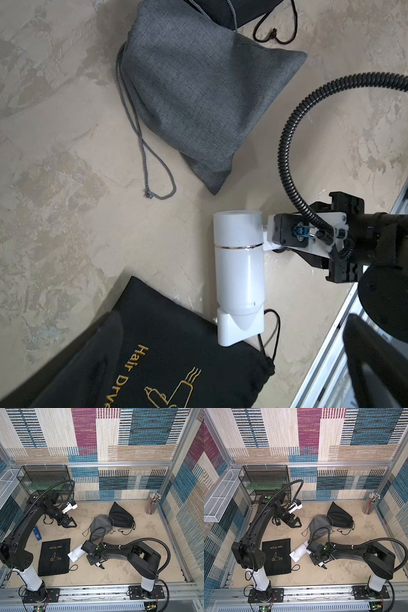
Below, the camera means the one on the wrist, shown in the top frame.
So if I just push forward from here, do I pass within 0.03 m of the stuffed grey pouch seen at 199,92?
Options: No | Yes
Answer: No
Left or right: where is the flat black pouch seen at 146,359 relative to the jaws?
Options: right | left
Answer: left
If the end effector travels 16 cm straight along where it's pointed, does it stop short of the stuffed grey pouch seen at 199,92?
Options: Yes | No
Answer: Yes
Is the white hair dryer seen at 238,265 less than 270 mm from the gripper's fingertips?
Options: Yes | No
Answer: Yes
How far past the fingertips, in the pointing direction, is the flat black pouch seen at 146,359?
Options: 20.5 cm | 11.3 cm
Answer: 11.3 cm
